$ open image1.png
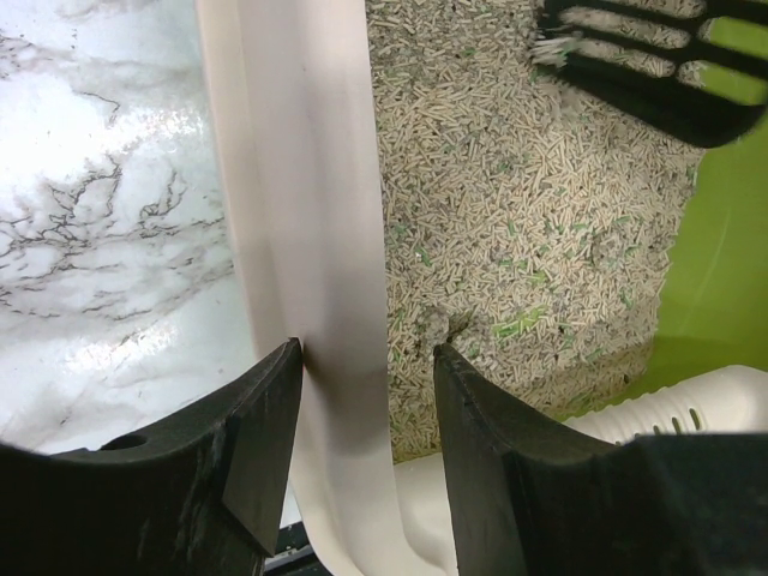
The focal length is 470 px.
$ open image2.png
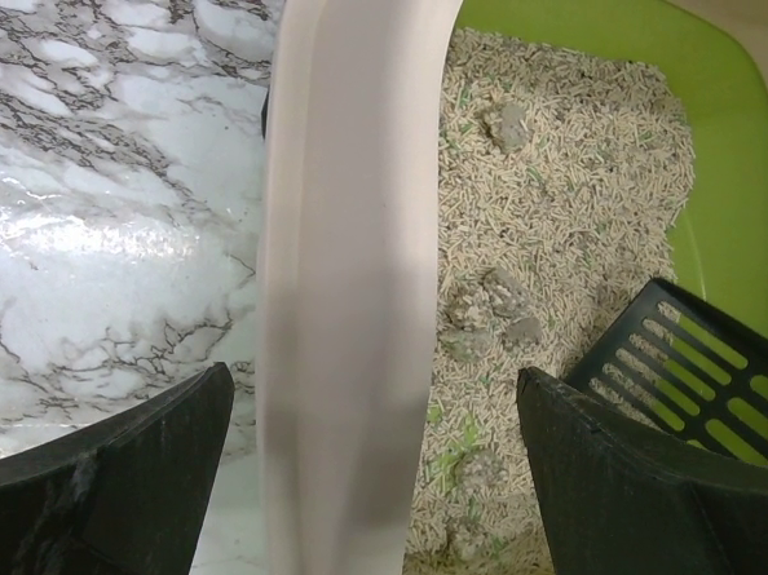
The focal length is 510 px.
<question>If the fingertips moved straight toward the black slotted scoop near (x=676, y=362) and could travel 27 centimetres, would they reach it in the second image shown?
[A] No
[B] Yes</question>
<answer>[B] Yes</answer>
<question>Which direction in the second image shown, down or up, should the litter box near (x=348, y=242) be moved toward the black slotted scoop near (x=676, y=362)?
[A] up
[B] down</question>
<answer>[B] down</answer>
